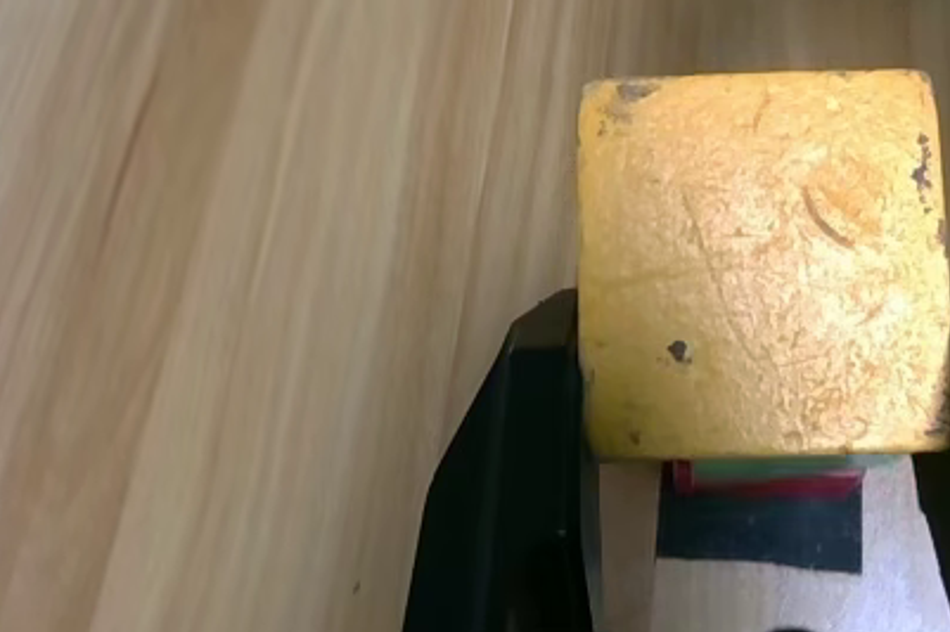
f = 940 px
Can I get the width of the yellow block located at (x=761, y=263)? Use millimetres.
40mm
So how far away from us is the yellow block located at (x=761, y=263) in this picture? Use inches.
4.0in
